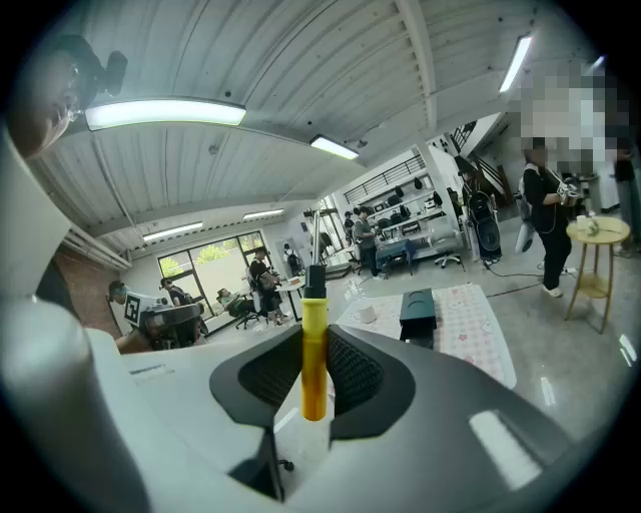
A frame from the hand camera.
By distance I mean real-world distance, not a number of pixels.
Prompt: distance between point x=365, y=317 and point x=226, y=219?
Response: 4789 millimeters.

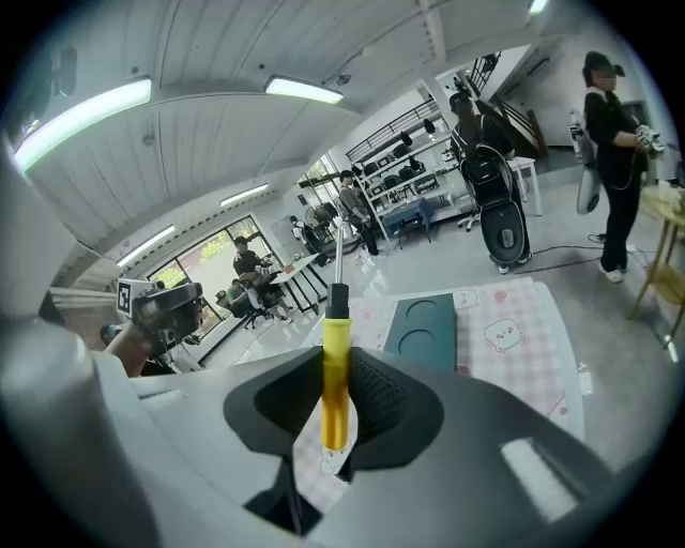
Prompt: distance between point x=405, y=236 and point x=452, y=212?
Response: 1038 millimeters.

